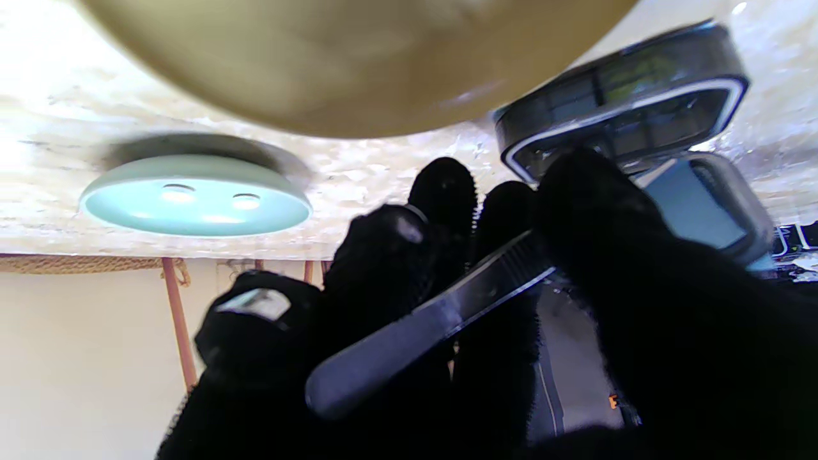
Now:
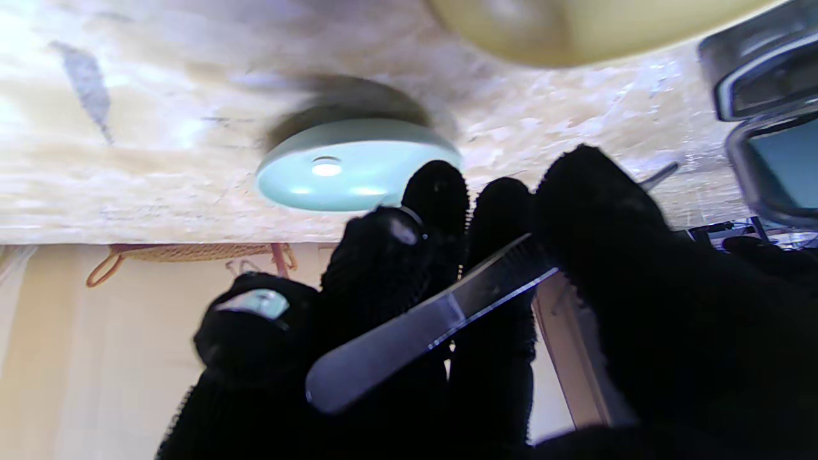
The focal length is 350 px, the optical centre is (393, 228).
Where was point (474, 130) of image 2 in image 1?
[327, 171]
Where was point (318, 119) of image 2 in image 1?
[154, 151]
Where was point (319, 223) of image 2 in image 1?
[205, 241]
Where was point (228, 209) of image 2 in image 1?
[91, 224]
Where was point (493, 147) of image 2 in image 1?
[354, 185]
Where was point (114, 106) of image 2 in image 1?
out of view
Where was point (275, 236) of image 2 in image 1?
[162, 251]
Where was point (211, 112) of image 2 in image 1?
[26, 136]
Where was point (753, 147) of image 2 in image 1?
hidden
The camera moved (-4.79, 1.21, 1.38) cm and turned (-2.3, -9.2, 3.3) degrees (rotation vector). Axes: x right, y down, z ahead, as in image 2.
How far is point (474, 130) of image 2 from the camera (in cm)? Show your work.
Same point in image 1: (327, 171)
Lens distortion: small
Corrected for the turn = (327, 171) rotated by (2.3, 9.2, -3.3) degrees = (380, 160)
Parallax in x = 380 - 474 = -94 px
Pixels from centre = 380 - 393 = -13 px
Depth = (focal length * move right - pixels from centre * move ahead) / parallax = (350 * (-4.79) - (-13) * 1.38) / (-94) = (-1676.5 - (-17.94)) / (-94) = -1658.56 / (-94) = 17.6 cm
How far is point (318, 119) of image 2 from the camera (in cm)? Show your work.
Same point in image 1: (154, 151)
Lens distortion: small
Corrected for the turn = (154, 151) rotated by (2.3, 9.2, -3.3) degrees = (223, 155)
Parallax in x = 223 - 318 = -95 px
Pixels from centre = 223 - 393 = -170 px
Depth = (focal length * move right - pixels from centre * move ahead) / parallax = (350 * (-4.79) - (-170) * 1.38) / (-95) = (-1676.5 - (-234.6)) / (-95) = -1441.9 / (-95) = 15.2 cm
